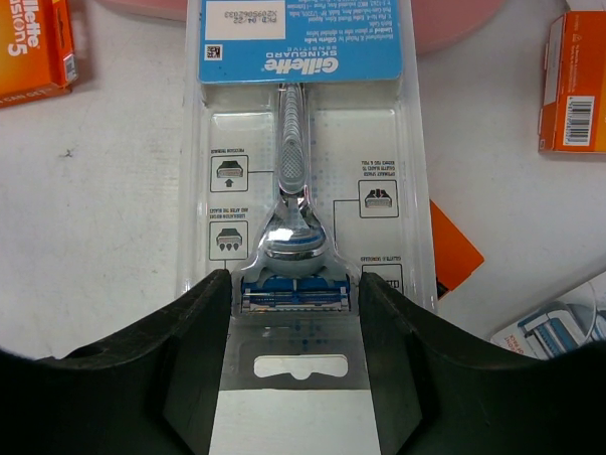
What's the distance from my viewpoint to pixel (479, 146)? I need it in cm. 31.4 cm
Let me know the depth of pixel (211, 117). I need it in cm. 15.2 cm
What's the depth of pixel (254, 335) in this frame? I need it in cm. 15.2 cm
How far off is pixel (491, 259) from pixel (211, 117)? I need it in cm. 25.2 cm
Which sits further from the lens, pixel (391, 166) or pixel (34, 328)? pixel (34, 328)
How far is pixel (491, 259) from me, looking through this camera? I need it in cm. 31.1 cm
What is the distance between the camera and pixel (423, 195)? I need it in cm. 15.3 cm
